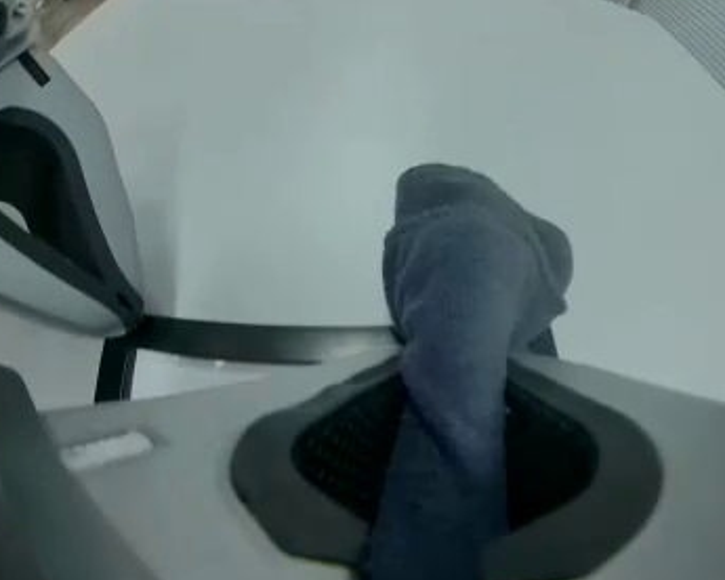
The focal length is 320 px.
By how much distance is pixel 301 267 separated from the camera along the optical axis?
15.9 cm

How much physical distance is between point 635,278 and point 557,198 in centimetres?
7.1

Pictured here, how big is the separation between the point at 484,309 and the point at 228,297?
0.386 feet

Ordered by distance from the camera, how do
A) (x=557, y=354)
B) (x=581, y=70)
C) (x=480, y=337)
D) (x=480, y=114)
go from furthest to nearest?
1. (x=581, y=70)
2. (x=480, y=114)
3. (x=557, y=354)
4. (x=480, y=337)

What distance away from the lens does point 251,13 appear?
0.247m

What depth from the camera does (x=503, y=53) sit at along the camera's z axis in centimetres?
22.7

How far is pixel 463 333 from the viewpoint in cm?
8.8

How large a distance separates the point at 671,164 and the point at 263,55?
37.3 cm

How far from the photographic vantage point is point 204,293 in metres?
0.155

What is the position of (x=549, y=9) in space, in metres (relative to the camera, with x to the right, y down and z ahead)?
(0.252, -0.387, 0.279)

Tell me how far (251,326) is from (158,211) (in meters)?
0.089

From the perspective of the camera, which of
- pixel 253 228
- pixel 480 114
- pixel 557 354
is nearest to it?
pixel 557 354

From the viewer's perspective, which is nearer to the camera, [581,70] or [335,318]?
[335,318]

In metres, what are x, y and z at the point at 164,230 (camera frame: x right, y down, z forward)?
(-0.108, -0.027, 0.167)

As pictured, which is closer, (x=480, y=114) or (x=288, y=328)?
(x=288, y=328)

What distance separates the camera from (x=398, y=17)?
245 mm

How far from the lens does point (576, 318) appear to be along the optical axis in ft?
0.478

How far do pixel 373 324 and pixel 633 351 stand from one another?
13.9 centimetres

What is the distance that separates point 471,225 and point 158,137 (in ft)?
0.696

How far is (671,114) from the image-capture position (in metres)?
0.204

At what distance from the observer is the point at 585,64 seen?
22.8 cm

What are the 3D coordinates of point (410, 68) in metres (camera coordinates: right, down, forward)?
(0.032, -0.176, 0.213)

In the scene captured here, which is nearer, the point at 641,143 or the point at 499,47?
the point at 641,143
